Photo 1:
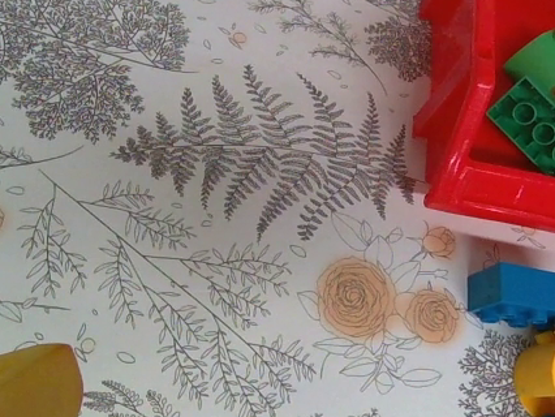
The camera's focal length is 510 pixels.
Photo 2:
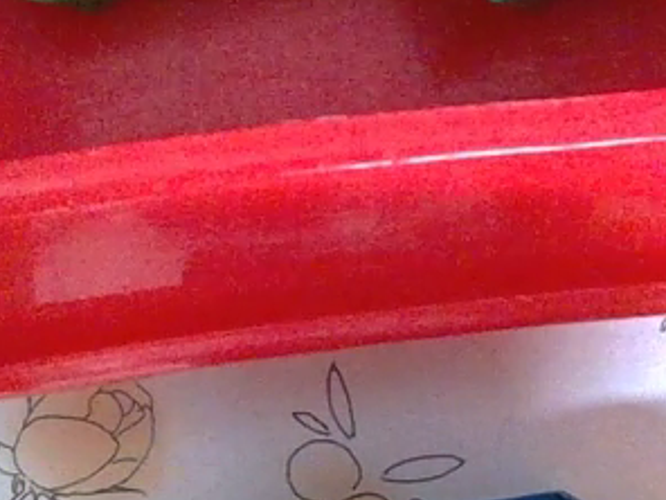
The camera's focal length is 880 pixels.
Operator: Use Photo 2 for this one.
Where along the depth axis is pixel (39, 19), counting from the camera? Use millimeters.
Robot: 118
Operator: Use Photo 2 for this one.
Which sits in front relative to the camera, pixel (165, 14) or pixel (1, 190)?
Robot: pixel (1, 190)
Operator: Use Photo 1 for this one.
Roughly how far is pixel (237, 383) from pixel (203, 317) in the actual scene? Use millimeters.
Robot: 33
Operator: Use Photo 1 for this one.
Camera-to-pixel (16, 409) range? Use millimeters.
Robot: 83
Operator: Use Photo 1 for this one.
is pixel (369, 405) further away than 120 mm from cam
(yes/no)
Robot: Yes
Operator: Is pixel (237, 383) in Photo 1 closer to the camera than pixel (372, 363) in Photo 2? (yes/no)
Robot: No
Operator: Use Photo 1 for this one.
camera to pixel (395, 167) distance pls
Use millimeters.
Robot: 279
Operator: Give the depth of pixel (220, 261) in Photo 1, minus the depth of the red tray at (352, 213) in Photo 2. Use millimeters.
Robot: 169
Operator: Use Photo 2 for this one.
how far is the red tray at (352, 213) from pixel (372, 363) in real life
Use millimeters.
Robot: 46
